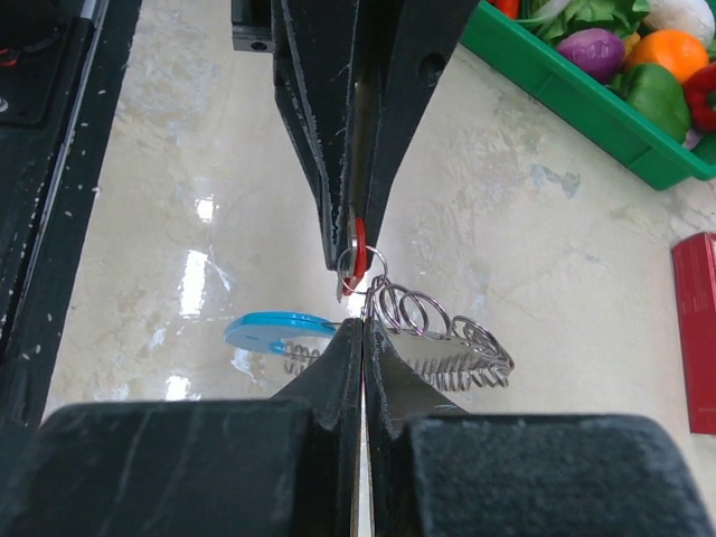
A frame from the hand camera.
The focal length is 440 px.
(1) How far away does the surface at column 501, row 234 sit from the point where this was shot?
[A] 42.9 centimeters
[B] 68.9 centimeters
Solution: A
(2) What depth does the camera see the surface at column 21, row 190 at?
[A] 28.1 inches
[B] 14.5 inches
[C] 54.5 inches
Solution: B
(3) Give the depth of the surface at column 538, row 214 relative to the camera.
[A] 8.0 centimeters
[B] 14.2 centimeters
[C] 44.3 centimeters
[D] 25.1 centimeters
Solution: C
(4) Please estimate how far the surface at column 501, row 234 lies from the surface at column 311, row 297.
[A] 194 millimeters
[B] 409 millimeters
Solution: A
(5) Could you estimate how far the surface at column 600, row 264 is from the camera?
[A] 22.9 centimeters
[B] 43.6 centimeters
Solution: B
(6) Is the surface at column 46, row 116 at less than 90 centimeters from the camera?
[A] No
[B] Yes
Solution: B
